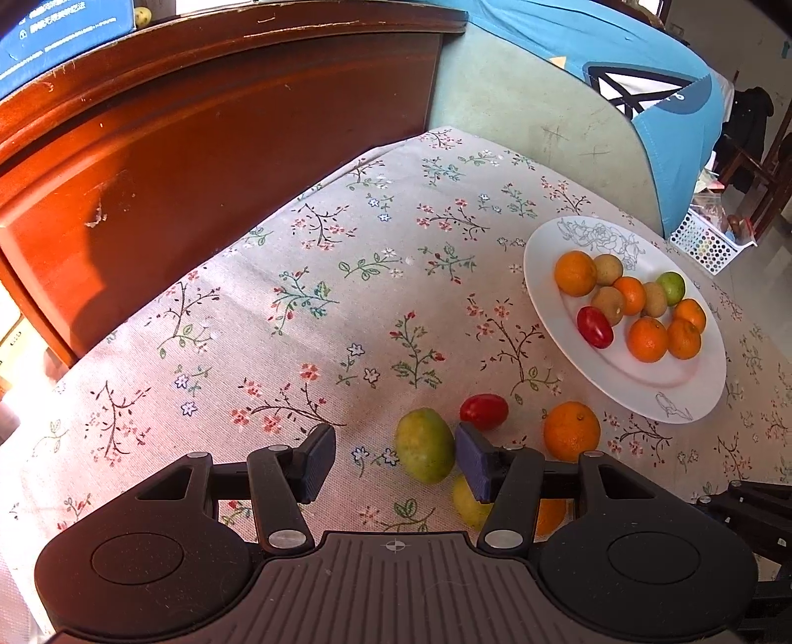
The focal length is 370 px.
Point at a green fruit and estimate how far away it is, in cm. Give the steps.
Pixel: (424, 439)
Opposite edges: (414, 410), (437, 482)
Apparent size = sqrt((437 - 414)^2 + (482 - 410)^2) = 76 px
Physical size: about 3.5 cm
Distance = focal length * physical size / apparent size = 370 * 3.5 / 76 = 17.0 cm
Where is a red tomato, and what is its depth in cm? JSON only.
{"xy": [485, 410], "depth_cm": 18.5}
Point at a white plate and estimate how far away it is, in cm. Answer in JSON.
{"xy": [672, 390], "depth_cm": 20.8}
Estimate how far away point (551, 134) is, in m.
0.337
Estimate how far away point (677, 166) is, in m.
0.263
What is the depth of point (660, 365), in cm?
22.4
